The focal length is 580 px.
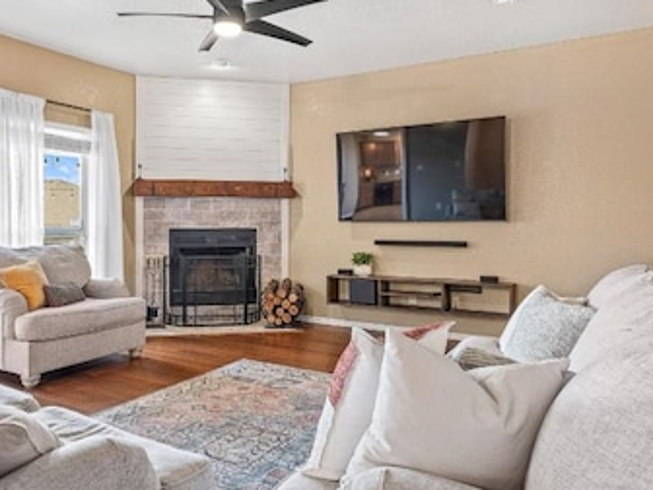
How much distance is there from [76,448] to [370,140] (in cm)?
494

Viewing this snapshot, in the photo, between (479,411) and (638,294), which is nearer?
(479,411)

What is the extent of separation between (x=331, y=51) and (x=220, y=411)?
3.38m

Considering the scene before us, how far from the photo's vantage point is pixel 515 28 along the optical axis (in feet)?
15.7

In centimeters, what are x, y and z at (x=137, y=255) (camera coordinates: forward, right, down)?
(589, -202, 11)

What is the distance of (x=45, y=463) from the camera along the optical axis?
3.97 ft

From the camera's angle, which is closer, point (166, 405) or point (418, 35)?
point (166, 405)

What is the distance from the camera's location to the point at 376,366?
144 cm

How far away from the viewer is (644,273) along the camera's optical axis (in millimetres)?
2497

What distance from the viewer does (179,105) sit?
596 centimetres

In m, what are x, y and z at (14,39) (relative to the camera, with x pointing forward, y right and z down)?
(4.56, -2.66, -1.75)

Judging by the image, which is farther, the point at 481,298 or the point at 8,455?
the point at 481,298

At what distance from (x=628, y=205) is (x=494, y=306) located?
4.54 feet

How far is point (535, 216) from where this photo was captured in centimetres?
536

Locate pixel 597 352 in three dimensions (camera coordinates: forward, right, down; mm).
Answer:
(1521, 655, 262)

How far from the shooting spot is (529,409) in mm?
1242

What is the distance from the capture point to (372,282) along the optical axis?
5845 mm

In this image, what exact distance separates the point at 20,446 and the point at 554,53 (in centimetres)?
521

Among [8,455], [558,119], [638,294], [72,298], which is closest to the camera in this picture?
[8,455]

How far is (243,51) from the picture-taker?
5.14 m

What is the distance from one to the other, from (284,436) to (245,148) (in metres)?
3.86

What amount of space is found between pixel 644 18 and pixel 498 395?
14.6 feet

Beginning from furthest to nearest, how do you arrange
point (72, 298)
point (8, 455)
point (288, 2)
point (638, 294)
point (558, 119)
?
point (558, 119)
point (72, 298)
point (288, 2)
point (638, 294)
point (8, 455)
